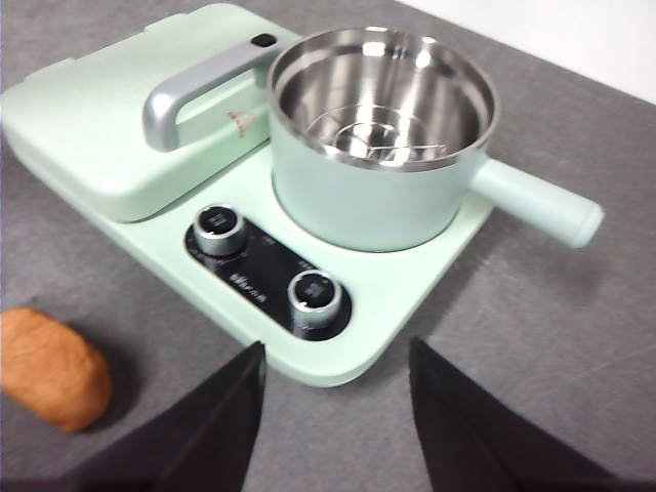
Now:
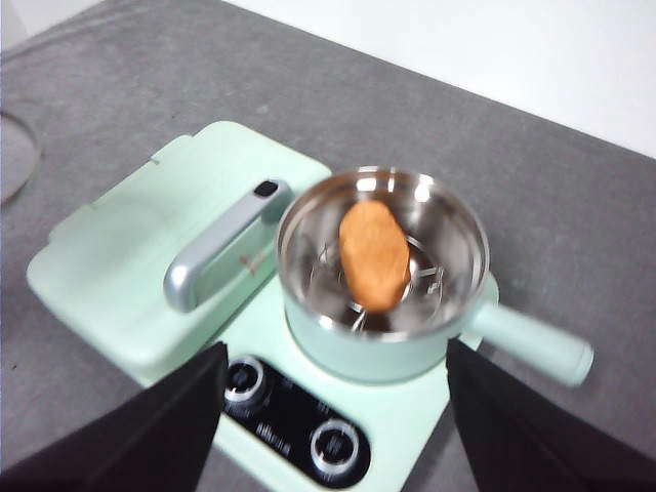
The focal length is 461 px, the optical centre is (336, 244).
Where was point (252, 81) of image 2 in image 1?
[258, 0]
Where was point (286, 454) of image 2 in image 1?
[260, 304]
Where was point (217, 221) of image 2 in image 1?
[209, 61]
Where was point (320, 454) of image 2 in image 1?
[298, 296]
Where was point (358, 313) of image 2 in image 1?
hidden
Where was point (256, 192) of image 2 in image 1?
[253, 41]
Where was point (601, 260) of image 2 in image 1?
[603, 186]
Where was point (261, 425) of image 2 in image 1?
[236, 276]
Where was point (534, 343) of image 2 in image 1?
[540, 199]
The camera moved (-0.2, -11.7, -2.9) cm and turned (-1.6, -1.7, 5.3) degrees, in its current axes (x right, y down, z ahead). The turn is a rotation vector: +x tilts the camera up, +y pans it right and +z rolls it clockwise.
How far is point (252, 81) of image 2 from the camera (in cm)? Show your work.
Same point in image 1: (258, 0)
Lens distortion: small
Corrected for the turn = (258, 0) rotated by (1.6, 1.7, -5.3) degrees = (248, -8)
Parallax in y = -8 - 81 = -89 px
Pixels from centre = -8 - 244 = -252 px
Depth = (focal length · move down - pixels from centre · move ahead) / parallax = (461 · (-11.7) - (-252) · (-2.9)) / (-89) = (-5393.7 - 730.8) / (-89) = -6124.5 / (-89) = 68.8 cm
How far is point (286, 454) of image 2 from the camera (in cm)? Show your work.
Same point in image 1: (260, 304)
Lens distortion: small
Corrected for the turn = (260, 304) rotated by (1.6, 1.7, -5.3) degrees = (279, 297)
Parallax in y = 297 - 454 = -157 px
Pixels from centre = 297 - 244 = 53 px
Depth = (focal length · move down - pixels from centre · move ahead) / parallax = (461 · (-11.7) - 53 · (-2.9)) / (-157) = (-5393.7 - (-153.7)) / (-157) = -5240 / (-157) = 33.4 cm
